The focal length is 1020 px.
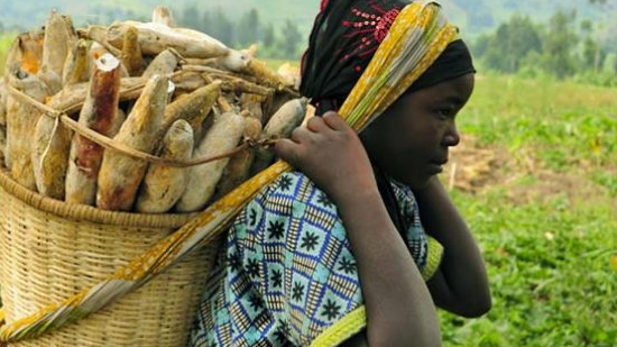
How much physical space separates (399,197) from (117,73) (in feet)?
2.29

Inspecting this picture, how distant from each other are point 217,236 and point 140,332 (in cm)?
26

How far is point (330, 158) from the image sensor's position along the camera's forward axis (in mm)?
1900

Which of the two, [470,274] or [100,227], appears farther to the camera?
[470,274]

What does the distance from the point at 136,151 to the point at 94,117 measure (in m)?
0.11

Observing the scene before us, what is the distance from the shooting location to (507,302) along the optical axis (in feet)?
17.3

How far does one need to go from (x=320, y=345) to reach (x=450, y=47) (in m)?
0.65

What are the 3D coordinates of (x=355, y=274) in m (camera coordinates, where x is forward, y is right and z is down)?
(1.83, 0.08, 0.18)

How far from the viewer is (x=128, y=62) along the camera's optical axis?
2.12m

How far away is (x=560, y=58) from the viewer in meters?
56.0

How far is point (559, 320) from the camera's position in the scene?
5.04 m

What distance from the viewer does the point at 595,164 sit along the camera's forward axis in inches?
397

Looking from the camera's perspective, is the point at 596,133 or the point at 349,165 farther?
the point at 596,133

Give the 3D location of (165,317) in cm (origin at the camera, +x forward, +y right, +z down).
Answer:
(207, -29, 29)

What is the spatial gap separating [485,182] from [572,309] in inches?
170

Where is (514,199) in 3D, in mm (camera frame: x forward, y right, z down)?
(8549, 1737, 218)

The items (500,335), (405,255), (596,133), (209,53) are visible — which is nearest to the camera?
(405,255)

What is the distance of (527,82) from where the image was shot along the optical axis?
1939cm

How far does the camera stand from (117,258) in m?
1.97

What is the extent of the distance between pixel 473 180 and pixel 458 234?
23.1 feet

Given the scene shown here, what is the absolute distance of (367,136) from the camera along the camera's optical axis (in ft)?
6.70

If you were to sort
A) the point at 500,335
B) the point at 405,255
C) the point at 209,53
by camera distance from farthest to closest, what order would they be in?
the point at 500,335
the point at 209,53
the point at 405,255
